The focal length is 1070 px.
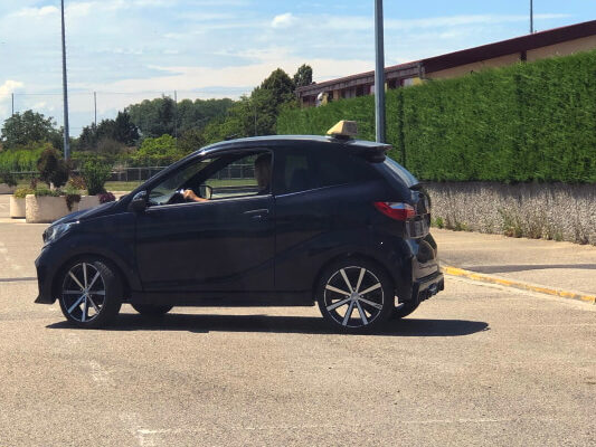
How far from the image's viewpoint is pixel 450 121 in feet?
77.1

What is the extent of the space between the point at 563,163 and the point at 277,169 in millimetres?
10147

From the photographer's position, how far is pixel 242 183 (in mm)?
10730

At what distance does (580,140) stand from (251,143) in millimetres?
9676

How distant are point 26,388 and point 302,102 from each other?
45.7 m

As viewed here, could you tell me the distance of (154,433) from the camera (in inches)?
250

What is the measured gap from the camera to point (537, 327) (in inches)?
413

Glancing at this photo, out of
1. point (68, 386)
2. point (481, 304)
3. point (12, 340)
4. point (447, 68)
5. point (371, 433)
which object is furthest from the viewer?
point (447, 68)

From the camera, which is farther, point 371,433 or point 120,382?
point 120,382

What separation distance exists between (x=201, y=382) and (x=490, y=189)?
15327 millimetres

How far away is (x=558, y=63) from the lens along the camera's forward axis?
19288 mm

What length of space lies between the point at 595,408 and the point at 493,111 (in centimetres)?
1530

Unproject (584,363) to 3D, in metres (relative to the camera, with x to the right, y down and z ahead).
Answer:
(2.28, 1.12, 8.51)

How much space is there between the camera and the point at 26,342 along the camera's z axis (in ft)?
32.1

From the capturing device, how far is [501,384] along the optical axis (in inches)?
302

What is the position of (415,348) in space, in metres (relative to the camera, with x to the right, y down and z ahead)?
(1.03, 1.09, 9.34)

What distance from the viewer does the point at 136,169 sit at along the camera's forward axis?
218ft

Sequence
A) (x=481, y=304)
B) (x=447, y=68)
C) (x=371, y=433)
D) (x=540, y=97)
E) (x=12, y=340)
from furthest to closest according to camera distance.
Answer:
1. (x=447, y=68)
2. (x=540, y=97)
3. (x=481, y=304)
4. (x=12, y=340)
5. (x=371, y=433)

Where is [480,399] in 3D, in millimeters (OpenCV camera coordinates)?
(1229, 1188, 7205)

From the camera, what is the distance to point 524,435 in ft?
20.4

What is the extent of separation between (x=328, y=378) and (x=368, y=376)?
318 mm

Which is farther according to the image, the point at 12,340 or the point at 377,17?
the point at 377,17

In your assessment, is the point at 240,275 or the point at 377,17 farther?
the point at 377,17
